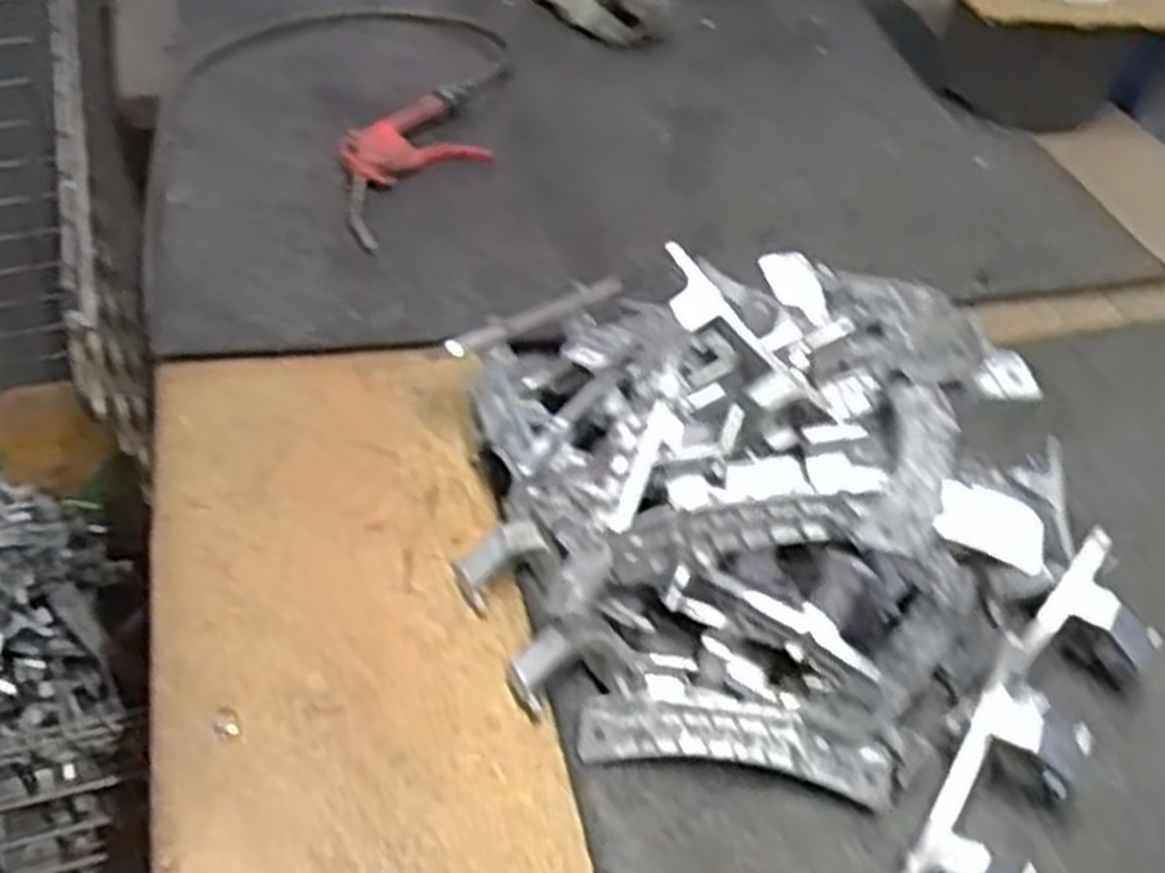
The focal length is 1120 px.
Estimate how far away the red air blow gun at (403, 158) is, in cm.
94.3
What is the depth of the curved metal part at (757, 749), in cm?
56.3
